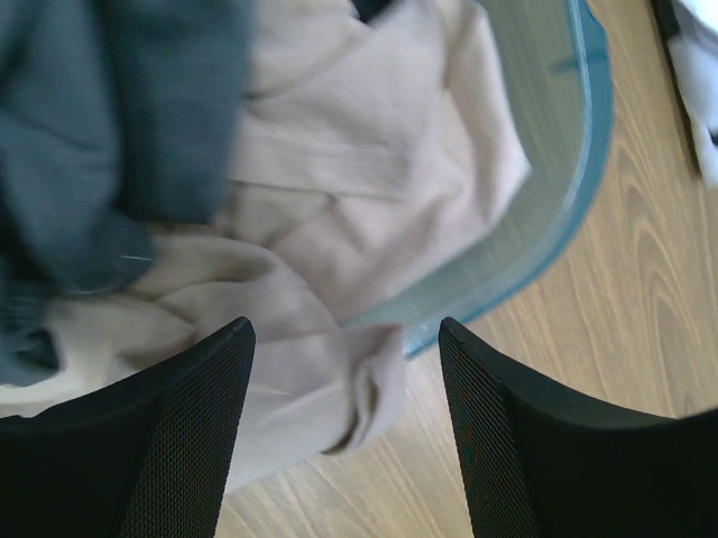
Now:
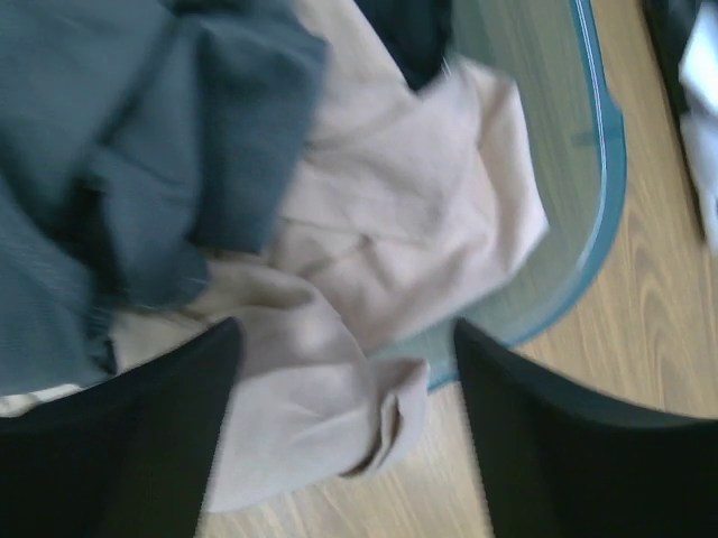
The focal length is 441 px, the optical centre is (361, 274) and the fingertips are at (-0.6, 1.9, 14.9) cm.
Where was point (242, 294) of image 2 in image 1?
[198, 269]
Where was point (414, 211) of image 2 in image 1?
[378, 162]
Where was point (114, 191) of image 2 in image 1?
[9, 156]
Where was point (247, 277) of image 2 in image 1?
[200, 250]
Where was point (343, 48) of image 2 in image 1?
out of view
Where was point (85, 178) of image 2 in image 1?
out of view
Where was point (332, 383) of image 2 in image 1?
[301, 359]
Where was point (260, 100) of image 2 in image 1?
[184, 41]
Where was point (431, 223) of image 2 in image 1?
[399, 174]
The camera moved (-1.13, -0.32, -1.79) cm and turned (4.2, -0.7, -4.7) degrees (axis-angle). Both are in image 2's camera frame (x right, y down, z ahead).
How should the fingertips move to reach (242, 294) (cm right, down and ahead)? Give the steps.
In image 1: (198, 269)
Lens distortion: small
Corrected for the turn = (198, 269) rotated by (-4.2, 0.7, 4.7) degrees = (204, 288)
Parallax in x = 204 - 242 = -38 px
Pixels from centre = 204 - 361 = -157 px
Depth = (focal length * move right - pixels from centre * move ahead) / parallax = (441 * (-1.13) - (-157) * (-1.79)) / (-38) = (-498.33 - 281.03) / (-38) = -779.36 / (-38) = 20.5 cm
Right of the camera = (x - centre x) * depth / focal length = (242 - 361) * 20.5 / 441 = -5.5 cm
Down from the camera = (y - centre y) * depth / focal length = (294 - 274) * 20.5 / 441 = 0.9 cm
From the fingertips = (right, down, depth) - fingertips = (-5.5, 0.9, 20.5) - (-0.6, 1.9, 14.9) = (-4.9, -1.0, 5.6) cm
Between the fingers? no
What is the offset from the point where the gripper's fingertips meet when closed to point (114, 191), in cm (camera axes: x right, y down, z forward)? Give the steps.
In image 1: (9, 156)
Lens distortion: small
Corrected for the turn = (9, 156) rotated by (-4.2, 0.7, 4.7) degrees = (33, 164)
Parallax in x = 33 - 114 = -81 px
Pixels from centre = 33 - 361 = -328 px
Depth = (focal length * move right - pixels from centre * move ahead) / parallax = (441 * (-1.13) - (-328) * (-1.79)) / (-81) = (-498.33 - 587.12) / (-81) = -1085.45 / (-81) = 13.4 cm
Right of the camera = (x - centre x) * depth / focal length = (114 - 361) * 13.4 / 441 = -7.5 cm
Down from the camera = (y - centre y) * depth / focal length = (191 - 274) * 13.4 / 441 = -2.5 cm
From the fingertips = (right, down, depth) - fingertips = (-7.5, -2.5, 13.4) - (-0.6, 1.9, 14.9) = (-6.9, -4.4, -1.5) cm
Between the fingers? no
